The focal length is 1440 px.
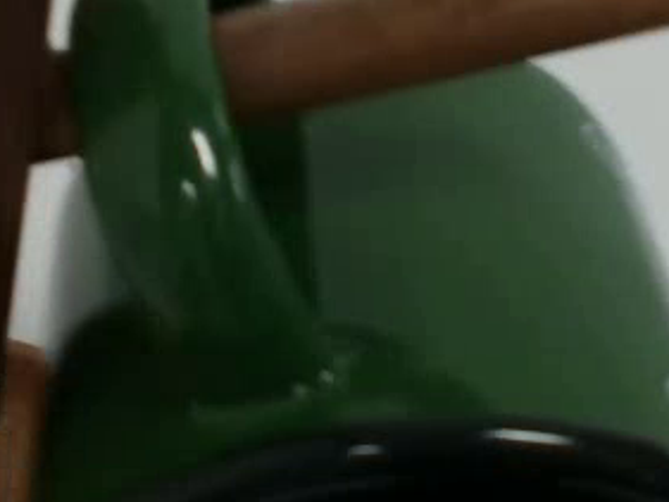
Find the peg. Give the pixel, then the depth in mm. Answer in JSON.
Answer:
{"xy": [484, 3], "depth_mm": 118}

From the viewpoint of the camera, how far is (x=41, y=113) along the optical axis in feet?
0.398

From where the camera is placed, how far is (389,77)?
0.122m

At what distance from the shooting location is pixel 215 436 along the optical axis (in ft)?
0.397

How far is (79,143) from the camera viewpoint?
124mm

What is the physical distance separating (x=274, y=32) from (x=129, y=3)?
0.013 m

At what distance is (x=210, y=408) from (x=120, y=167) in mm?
22

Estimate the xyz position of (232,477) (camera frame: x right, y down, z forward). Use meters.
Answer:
(-0.008, 0.018, 0.115)

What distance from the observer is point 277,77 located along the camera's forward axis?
0.121 meters

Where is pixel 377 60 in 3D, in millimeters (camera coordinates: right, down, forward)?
(4, -16, 120)

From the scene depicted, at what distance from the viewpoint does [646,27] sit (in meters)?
0.120

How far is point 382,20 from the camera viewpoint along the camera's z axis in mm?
120

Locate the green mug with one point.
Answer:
[413, 403]

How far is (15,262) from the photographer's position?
0.128 metres

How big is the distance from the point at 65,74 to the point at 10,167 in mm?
11

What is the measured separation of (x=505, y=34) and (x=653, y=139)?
275 millimetres
